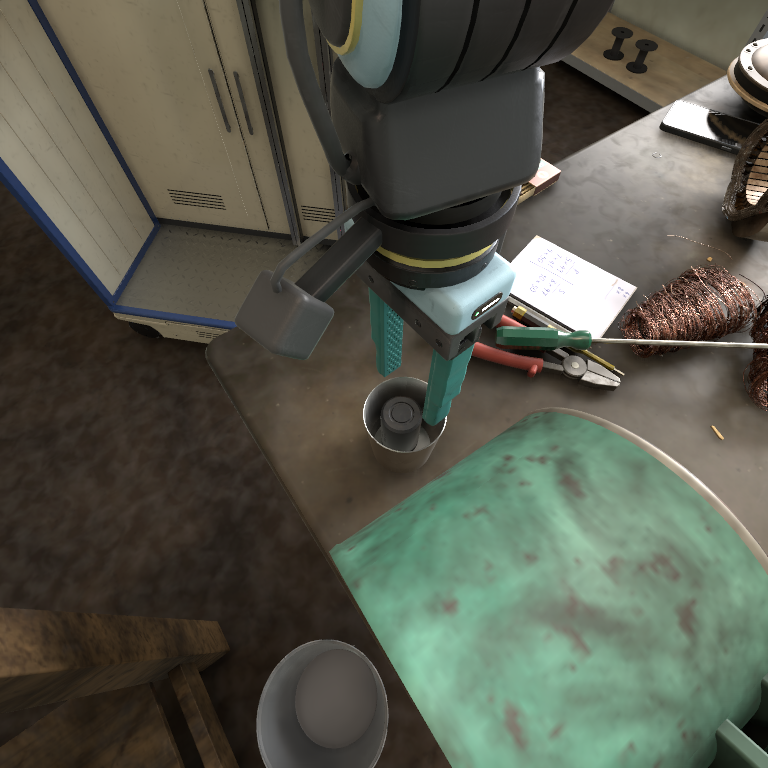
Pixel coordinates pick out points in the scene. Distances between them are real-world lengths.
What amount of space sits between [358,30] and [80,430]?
1426mm

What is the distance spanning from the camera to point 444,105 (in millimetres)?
139

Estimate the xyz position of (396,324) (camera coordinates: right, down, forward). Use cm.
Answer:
(0.8, -3.9, 29.5)

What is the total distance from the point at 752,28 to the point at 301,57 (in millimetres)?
2645

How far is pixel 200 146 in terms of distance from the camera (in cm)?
112.9

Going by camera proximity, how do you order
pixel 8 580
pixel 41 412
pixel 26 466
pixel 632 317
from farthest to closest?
pixel 41 412
pixel 26 466
pixel 8 580
pixel 632 317

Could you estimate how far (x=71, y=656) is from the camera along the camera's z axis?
49.6 centimetres

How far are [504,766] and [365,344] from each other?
1.219 ft

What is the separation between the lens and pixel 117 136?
3.765ft

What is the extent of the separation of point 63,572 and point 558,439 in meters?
1.258

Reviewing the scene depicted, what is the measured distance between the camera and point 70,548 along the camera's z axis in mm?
1094

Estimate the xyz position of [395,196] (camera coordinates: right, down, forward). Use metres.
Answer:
(0.004, -0.062, 0.149)

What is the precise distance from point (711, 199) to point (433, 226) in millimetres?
618

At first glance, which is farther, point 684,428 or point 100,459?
point 100,459

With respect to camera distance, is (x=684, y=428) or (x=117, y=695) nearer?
(x=684, y=428)

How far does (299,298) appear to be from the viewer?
6.01 inches

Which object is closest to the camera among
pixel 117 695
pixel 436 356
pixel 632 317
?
pixel 436 356

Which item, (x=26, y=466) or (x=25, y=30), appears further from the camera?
(x=26, y=466)

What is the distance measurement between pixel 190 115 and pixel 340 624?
4.042 ft

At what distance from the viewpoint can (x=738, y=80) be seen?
2.157ft

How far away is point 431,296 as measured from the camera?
0.194 m

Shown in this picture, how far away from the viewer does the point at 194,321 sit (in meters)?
1.229

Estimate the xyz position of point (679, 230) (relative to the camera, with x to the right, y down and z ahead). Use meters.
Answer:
(0.371, -0.193, 0.564)
